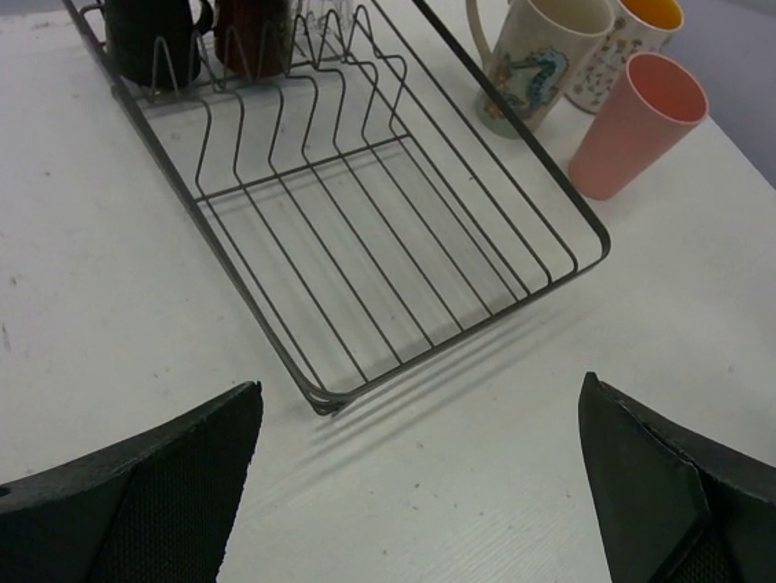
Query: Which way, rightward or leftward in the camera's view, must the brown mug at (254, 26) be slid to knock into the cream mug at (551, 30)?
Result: rightward
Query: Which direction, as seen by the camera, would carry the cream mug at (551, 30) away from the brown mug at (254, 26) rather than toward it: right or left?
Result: right
